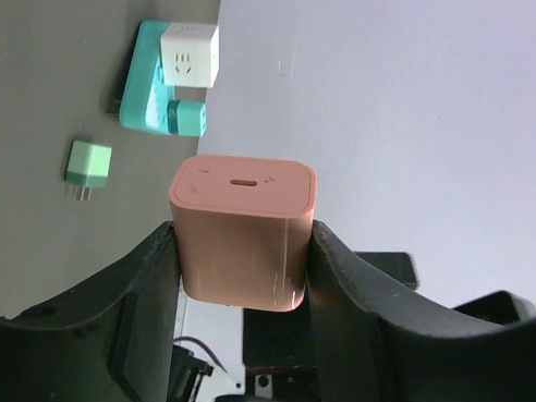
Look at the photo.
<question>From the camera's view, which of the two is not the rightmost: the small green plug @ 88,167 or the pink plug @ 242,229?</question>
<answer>the small green plug</answer>
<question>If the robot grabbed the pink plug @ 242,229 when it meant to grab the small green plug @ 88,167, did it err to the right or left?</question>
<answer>right</answer>
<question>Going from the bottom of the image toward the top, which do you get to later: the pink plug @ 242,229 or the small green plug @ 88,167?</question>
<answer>the small green plug</answer>
